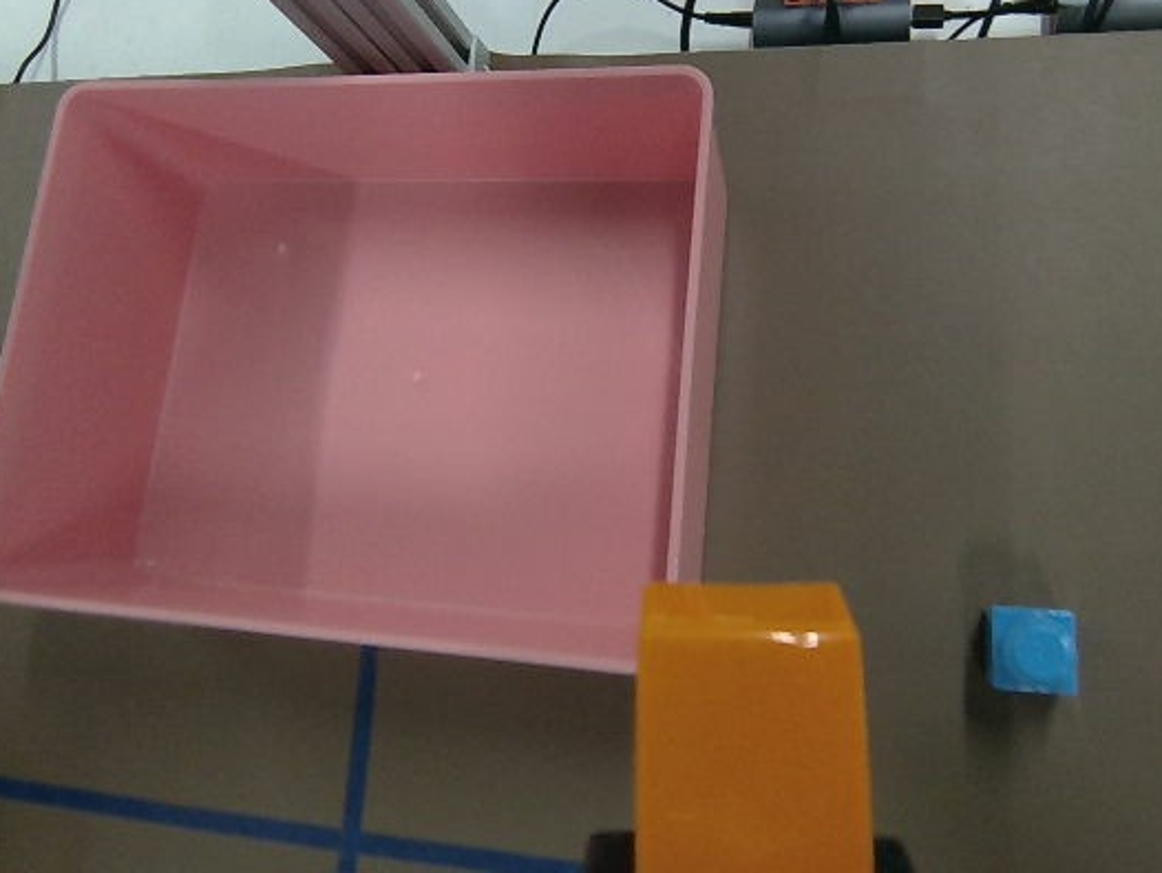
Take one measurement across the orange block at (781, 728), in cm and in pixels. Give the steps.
True size: about 3.1 cm
Endpoints: (637, 728), (864, 728)
Apparent size = 864 - 637 = 227 px
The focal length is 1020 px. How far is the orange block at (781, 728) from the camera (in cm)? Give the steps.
Depth = focal length * true size / apparent size = 1020 * 3.1 / 227 = 13.9 cm
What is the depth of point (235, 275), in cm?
56.4
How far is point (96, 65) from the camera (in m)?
0.768
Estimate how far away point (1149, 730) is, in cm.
42.0
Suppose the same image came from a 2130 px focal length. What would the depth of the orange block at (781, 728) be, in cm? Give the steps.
Depth = focal length * true size / apparent size = 2130 * 3.1 / 227 = 29.1 cm
